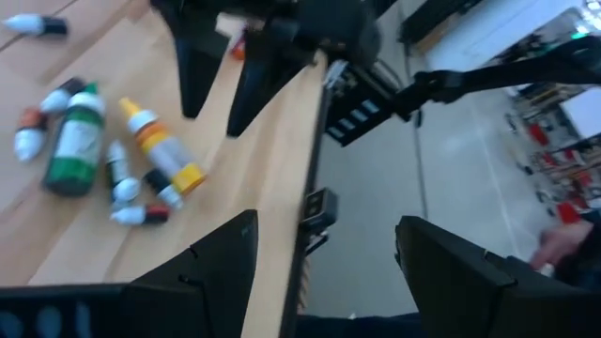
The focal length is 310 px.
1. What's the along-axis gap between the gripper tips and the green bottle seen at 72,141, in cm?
roughly 15.4 cm
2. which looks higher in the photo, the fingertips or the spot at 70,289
the fingertips
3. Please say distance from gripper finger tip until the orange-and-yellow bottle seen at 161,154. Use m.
roughly 0.255 m
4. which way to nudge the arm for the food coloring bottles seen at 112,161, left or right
left
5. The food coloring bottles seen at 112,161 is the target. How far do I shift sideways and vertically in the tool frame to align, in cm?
19.3 cm left; 3.2 cm down
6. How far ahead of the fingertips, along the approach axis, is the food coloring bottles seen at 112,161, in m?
roughly 0.178 m
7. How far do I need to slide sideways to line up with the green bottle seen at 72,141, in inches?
8.2 in left
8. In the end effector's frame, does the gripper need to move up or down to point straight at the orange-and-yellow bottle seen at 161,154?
down
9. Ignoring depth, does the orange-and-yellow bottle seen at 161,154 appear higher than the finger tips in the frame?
yes
